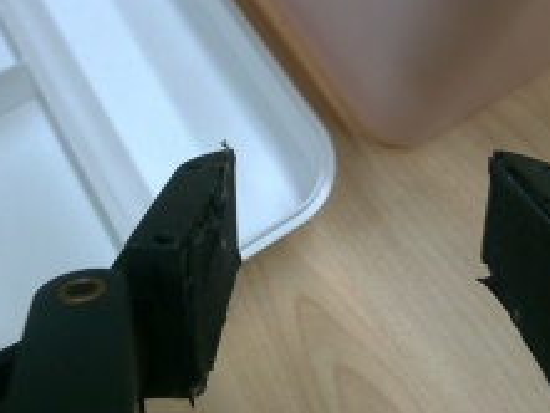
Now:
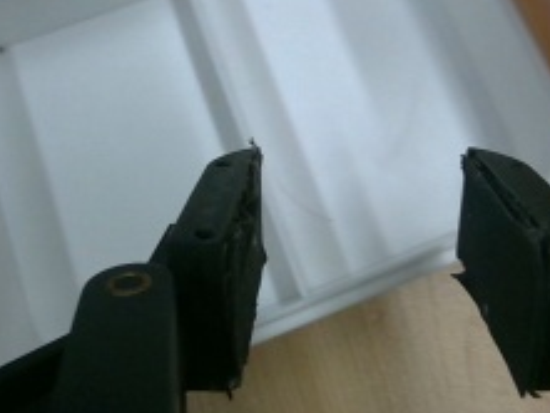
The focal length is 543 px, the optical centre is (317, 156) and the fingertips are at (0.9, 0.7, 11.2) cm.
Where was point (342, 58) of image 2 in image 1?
[176, 124]
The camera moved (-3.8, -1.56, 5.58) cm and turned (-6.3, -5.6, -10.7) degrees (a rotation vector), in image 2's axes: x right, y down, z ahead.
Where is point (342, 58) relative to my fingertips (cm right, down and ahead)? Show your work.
In image 1: (176, 124)
Lens distortion: small
With the camera's turn undone = (176, 124) rotated by (6.3, 5.6, 10.7) degrees = (243, 44)
Disparity in x = 243 - 342 = -99 px
Pixels from centre = 243 - 317 = -74 px
Depth = (focal length * move right - pixels from centre * move ahead) / disparity = (543 * (-3.8) - (-74) * 5.58) / (-99) = (-2063.4 - (-412.92)) / (-99) = -1650.48 / (-99) = 16.7 cm
Right of the camera = (x - centre x) * depth / focal length = (342 - 317) * 16.7 / 543 = 0.8 cm
Down from the camera = (y - centre y) * depth / focal length = (58 - 156) * 16.7 / 543 = -3.0 cm
Offset = (right, down, depth) - fingertips = (0.8, -3.0, 16.7) - (0.9, 0.7, 11.2) = (-0.1, -3.7, 5.5) cm
Would closing now pinch that exact spot? no
